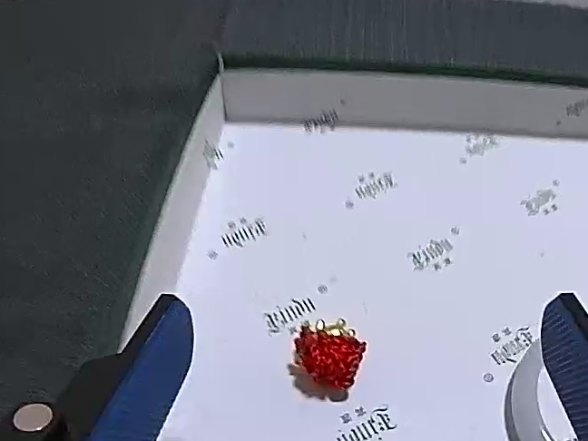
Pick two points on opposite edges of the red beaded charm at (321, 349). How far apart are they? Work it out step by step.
True span ≈ 2.2 cm
Edges: (293, 339), (360, 364)
Span in the image = √((360 - 293)² + (364 - 339)²) = 72 px
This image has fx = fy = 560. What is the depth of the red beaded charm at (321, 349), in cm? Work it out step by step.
Distance from the camera = focal length × true span / span in the image = 560 × 2.2 / 72 = 17.1 cm
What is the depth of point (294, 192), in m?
0.230
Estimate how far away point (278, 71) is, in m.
0.251
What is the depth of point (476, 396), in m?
0.165
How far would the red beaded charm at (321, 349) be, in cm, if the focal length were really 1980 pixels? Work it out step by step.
Distance from the camera = focal length × true span / span in the image = 1980 × 2.2 / 72 = 60.5 cm
